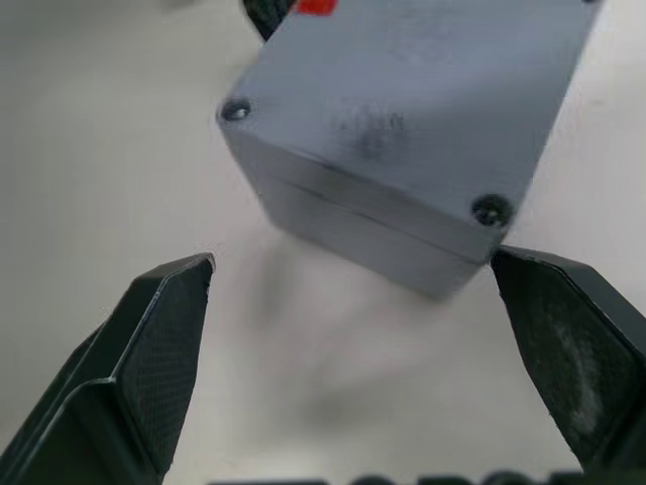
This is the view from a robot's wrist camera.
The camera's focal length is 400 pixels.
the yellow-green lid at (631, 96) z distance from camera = Not visible
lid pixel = (424, 91)
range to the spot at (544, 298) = 77 millimetres
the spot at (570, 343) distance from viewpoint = 69 millimetres
